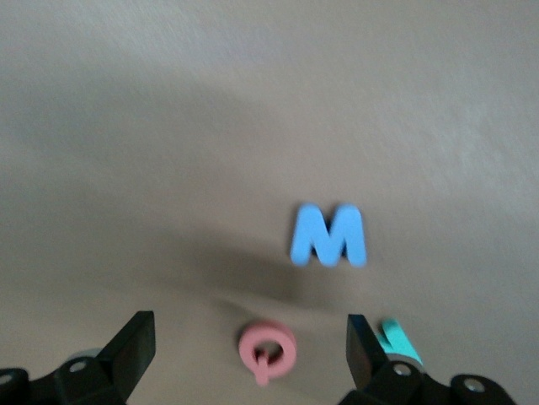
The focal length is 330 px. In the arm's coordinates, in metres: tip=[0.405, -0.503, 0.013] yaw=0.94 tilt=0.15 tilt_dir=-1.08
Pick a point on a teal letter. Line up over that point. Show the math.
Teal letter: at (399, 341)
Going straight down, the gripper lands at: (256, 306)
Gap right in the picture ≈ 0.079 m
Gap up in the picture ≈ -0.015 m
Picture right, in the arm's axes = (cos(yaw), sin(yaw)) = (cos(0.94), sin(0.94)) = (0.590, 0.808)
Picture up, in the arm's axes = (-sin(yaw), cos(yaw)) = (-0.808, 0.590)
Move = gap right × picture right + gap up × picture up = 0.079 × (0.590, 0.808) + (-0.015) × (-0.808, 0.590) = (0.059, 0.055) m
New position = tip + move = (0.405, -0.503) + (0.059, 0.055) = (0.464, -0.448) m
Distance to move = √(0.059² + 0.055²) = 0.081 m
Lined up already (within 0.02 m)? 0.081 ≥ 0.02, so no
